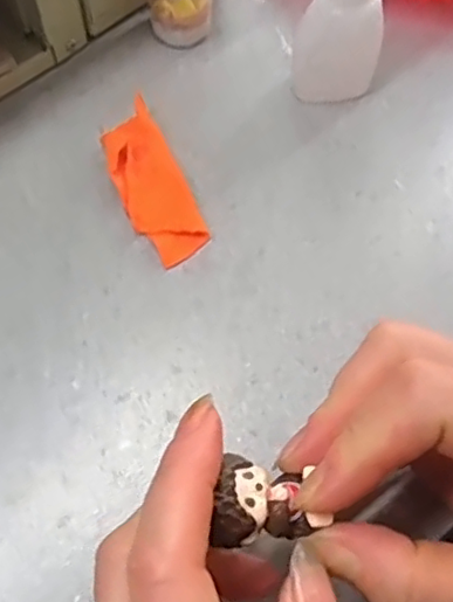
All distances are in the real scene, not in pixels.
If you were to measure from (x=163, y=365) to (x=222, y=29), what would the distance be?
0.564 ft

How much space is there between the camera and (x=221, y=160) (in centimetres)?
30.7

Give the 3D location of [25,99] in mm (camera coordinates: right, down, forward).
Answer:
(-91, -91, 320)

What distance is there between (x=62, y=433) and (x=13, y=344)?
41 millimetres

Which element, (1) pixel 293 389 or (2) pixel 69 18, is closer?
(1) pixel 293 389

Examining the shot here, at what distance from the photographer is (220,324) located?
0.903ft

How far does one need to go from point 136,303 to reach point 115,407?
4.3 cm

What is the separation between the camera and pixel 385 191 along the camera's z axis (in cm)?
30.4

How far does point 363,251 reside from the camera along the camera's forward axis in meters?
0.29

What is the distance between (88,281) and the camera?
28.0 cm

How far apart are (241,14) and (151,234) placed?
13.1 centimetres

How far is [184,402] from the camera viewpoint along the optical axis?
0.26 metres

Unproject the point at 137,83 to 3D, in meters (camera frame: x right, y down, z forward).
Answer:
(-0.040, -0.098, 0.322)

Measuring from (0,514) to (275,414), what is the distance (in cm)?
10.4

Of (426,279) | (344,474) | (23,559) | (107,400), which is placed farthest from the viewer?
(426,279)

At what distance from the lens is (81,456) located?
9.86 inches

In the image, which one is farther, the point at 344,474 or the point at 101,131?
the point at 101,131

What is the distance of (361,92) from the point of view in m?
0.32

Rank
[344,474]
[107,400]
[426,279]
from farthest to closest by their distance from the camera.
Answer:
[426,279] → [107,400] → [344,474]

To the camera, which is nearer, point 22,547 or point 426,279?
point 22,547

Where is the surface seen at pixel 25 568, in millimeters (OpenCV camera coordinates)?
(-68, 91, 233)

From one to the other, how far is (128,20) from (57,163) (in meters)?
0.09

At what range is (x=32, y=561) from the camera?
235 mm
